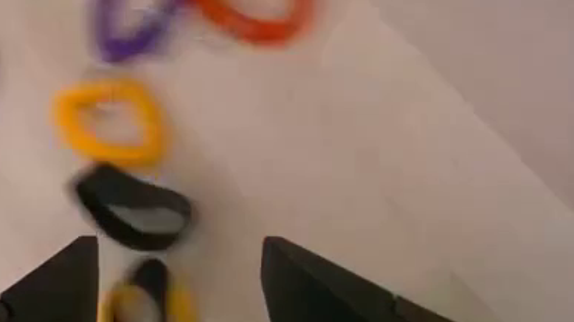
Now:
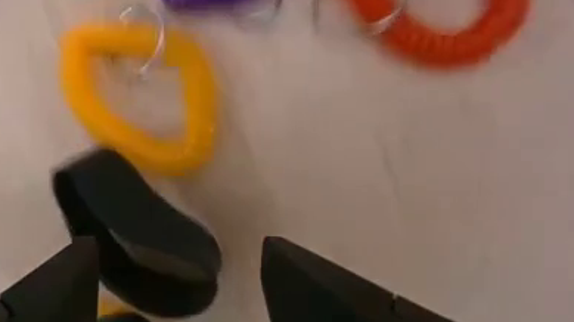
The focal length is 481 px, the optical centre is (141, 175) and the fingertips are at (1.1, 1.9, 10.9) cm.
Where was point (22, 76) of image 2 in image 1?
[34, 136]
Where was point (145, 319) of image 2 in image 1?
[159, 264]
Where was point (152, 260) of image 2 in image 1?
[149, 222]
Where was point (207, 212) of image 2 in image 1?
[178, 183]
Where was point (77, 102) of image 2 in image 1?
[72, 138]
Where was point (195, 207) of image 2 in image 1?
[169, 182]
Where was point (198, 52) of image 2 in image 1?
[138, 85]
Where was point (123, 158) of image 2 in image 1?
[111, 165]
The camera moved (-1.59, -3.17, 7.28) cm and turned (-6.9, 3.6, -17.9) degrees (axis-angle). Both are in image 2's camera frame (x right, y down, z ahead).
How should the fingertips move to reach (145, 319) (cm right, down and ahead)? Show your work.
Match in image 1: (159, 264)
Lens distortion: small
Corrected for the turn = (159, 264) rotated by (6.9, -3.6, 17.9) degrees = (110, 203)
Parallax in y = 203 - 319 = -116 px
Pixels from centre = 203 - 175 = 28 px
Depth = (focal length · move down - pixels from centre · move ahead) / parallax = (481 · (-3.17) - 28 · 7.28) / (-116) = (-1524.77 - 203.84) / (-116) = -1728.61 / (-116) = 14.9 cm
Right of the camera = (x - centre x) · depth / focal length = (145 - 141) · 14.9 / 481 = 0.1 cm
Down from the camera = (y - centre y) · depth / focal length = (319 - 175) · 14.9 / 481 = 4.5 cm
Offset = (right, down, depth) - fingertips = (0.1, 4.5, 14.9) - (1.1, 1.9, 10.9) = (-1.0, 2.6, 4.0) cm
Would the fingertips close on that exact spot? no
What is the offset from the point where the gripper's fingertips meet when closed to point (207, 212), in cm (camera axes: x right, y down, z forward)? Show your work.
Match in image 1: (178, 183)
Lens distortion: small
Corrected for the turn = (178, 183) rotated by (6.9, -3.6, 17.9) degrees = (153, 132)
Parallax in y = 132 - 212 = -80 px
Pixels from centre = 132 - 175 = -43 px
Depth = (focal length · move down - pixels from centre · move ahead) / parallax = (481 · (-3.17) - (-43) · 7.28) / (-80) = (-1524.77 - (-313.04)) / (-80) = -1211.73 / (-80) = 15.1 cm
Right of the camera = (x - centre x) · depth / focal length = (207 - 141) · 15.1 / 481 = 2.1 cm
Down from the camera = (y - centre y) · depth / focal length = (212 - 175) · 15.1 / 481 = 1.2 cm
Offset = (right, down, depth) - fingertips = (2.1, 1.2, 15.1) - (1.1, 1.9, 10.9) = (1.0, -0.7, 4.2) cm
Would the fingertips close on that exact spot? no
